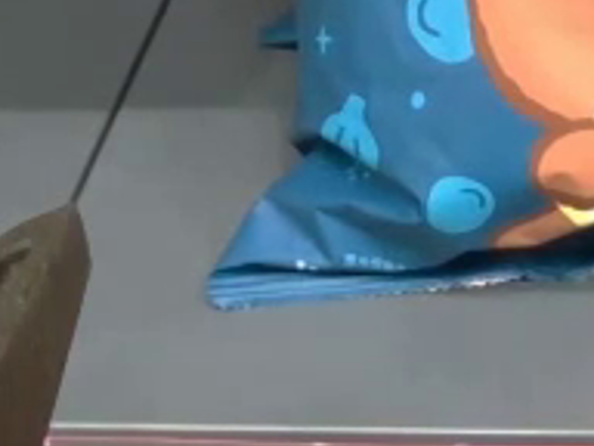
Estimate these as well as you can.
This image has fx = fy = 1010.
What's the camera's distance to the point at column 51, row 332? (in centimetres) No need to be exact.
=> 11
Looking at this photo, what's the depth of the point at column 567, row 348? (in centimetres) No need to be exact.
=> 23
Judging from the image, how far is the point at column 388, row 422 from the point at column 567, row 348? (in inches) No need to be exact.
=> 2
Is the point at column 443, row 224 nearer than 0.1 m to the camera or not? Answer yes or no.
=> no
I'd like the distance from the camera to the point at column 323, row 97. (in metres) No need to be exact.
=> 0.24
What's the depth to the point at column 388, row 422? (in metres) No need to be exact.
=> 0.22
